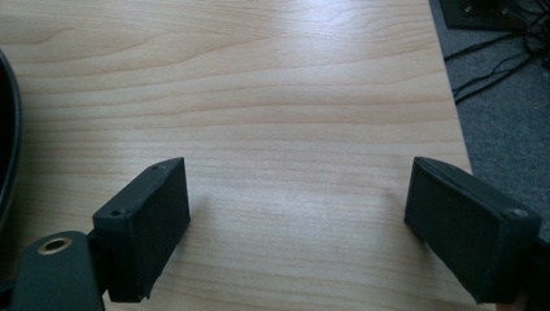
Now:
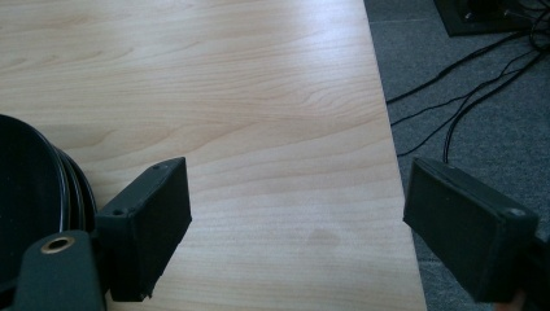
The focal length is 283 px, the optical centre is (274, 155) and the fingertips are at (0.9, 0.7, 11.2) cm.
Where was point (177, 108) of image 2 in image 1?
[161, 10]
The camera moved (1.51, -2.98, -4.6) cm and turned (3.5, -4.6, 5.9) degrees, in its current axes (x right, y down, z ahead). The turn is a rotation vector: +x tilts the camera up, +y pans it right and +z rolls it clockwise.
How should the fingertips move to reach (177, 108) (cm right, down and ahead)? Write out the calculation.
Same point in image 1: (161, 10)
Lens distortion: small
Corrected for the turn = (161, 10) rotated by (-3.5, 4.6, -5.9) degrees = (177, 45)
Disparity in y = 45 - 108 = -63 px
Pixels from centre = 45 - 155 = -110 px
Depth = (focal length × move down - pixels from centre × move ahead) / disparity = (283 × (-2.98) - (-110) × (-4.6)) / (-63) = (-843.34 - 506) / (-63) = -1349.34 / (-63) = 21.4 cm
Right of the camera = (x - centre x) × depth / focal length = (177 - 274) × 21.4 / 283 = -7.3 cm
Down from the camera = (y - centre y) × depth / focal length = (108 - 155) × 21.4 / 283 = -3.6 cm
From the fingertips = (right, down, depth) - fingertips = (-7.3, -3.6, 21.4) - (0.9, 0.7, 11.2) = (-8.2, -4.3, 10.2) cm
If I closed now, would that point be between the fingertips? no
